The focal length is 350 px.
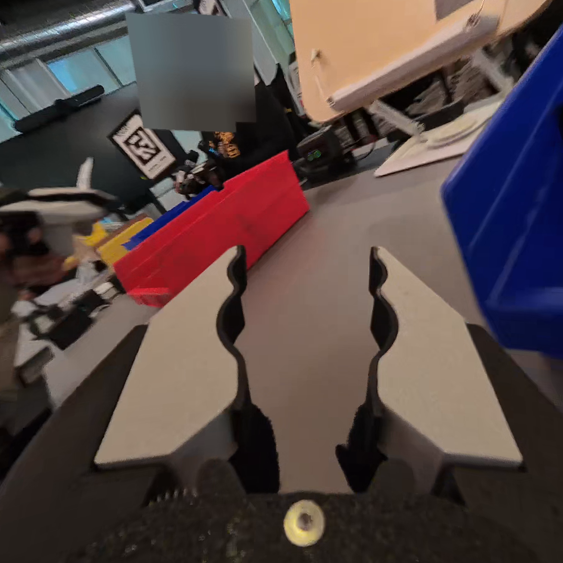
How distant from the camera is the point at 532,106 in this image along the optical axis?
7.19 inches

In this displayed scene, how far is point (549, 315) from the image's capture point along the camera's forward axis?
122mm

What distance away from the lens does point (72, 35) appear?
14.209ft

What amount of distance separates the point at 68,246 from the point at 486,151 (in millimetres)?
414

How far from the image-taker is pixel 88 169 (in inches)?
92.95

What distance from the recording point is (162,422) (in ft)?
0.229

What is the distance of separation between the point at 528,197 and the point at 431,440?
16.4 cm

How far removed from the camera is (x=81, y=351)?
0.700 metres

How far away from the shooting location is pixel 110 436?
68 millimetres

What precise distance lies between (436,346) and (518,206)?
0.406ft

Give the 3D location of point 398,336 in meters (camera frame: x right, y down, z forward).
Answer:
(0.030, 0.014, 0.086)

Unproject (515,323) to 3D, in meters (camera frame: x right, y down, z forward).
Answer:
(0.097, 0.017, 0.134)

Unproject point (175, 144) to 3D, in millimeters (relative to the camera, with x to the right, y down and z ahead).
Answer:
(-1149, -1524, 4006)

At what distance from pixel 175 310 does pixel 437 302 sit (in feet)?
0.244

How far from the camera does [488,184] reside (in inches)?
5.82

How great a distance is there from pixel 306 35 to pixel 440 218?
0.368 metres

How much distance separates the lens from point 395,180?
0.481 metres

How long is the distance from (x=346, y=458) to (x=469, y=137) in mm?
450
